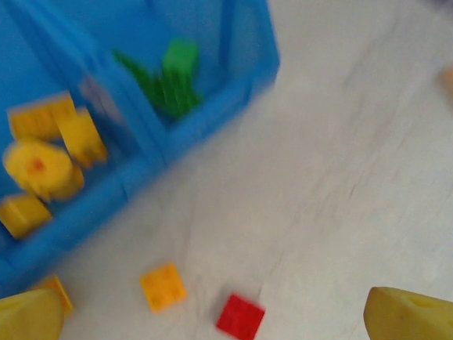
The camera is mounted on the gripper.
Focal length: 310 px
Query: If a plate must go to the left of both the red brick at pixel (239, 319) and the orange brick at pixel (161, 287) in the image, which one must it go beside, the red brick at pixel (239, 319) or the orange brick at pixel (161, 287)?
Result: the orange brick
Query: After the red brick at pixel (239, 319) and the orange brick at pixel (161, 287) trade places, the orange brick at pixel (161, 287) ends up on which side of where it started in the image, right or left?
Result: right
